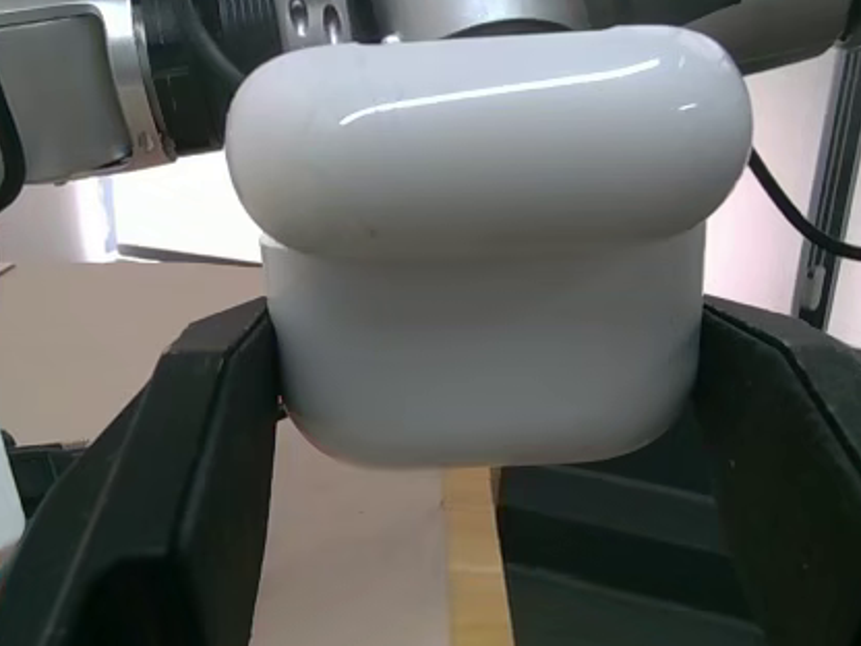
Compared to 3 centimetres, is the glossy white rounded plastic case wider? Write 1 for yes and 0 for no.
1
